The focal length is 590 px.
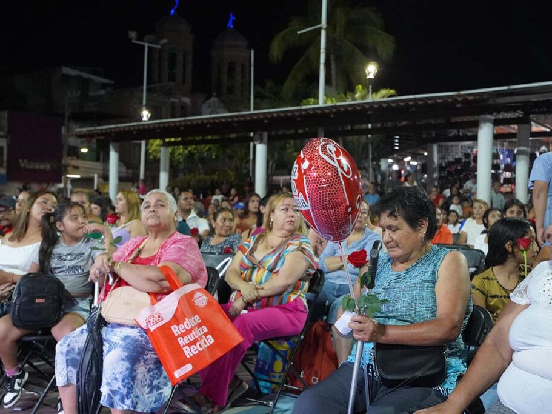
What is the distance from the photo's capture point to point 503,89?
10.3 m

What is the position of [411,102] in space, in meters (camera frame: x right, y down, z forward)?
(2.65, -2.06, 11.58)

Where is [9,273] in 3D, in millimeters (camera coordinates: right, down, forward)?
(-2153, 539, 4800)

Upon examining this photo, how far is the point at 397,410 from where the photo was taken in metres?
2.57

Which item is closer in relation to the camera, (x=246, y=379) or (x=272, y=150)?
(x=246, y=379)

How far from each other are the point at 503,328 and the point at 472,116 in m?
9.90

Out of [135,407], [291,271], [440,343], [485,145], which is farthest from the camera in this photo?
[485,145]

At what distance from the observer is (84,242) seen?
16.1 ft

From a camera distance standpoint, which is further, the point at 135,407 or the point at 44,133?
the point at 44,133

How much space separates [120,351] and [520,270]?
2700 millimetres

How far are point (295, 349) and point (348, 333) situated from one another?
5.16 feet

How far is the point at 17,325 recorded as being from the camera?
4.36 m

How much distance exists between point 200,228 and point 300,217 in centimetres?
408

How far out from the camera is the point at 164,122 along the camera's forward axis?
16.3m

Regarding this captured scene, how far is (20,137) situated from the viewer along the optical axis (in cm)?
3604

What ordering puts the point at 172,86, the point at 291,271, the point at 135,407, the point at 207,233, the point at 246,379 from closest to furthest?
the point at 135,407
the point at 291,271
the point at 246,379
the point at 207,233
the point at 172,86

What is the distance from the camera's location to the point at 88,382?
3594 millimetres

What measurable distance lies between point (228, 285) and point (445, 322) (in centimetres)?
270

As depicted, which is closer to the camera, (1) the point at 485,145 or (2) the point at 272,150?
(1) the point at 485,145

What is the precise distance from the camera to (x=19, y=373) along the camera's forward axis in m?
4.58

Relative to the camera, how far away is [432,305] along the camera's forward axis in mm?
2767

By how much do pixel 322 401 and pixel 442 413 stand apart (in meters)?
0.56

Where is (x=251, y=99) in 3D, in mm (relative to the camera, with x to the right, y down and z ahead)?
(-1380, -6146, 33697)
